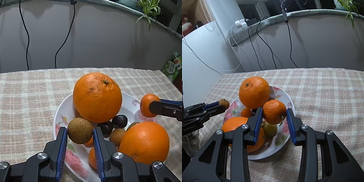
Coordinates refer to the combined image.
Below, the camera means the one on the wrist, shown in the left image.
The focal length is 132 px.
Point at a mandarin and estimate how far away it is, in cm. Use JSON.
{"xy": [146, 102], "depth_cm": 17.8}
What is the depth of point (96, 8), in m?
0.389
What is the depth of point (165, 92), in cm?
36.0
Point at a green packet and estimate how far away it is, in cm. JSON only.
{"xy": [173, 66], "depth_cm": 70.2}
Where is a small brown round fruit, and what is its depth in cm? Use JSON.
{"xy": [80, 130], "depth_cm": 11.5}
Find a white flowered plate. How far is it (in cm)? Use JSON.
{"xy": [59, 118], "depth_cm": 17.2}
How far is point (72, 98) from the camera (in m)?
0.205
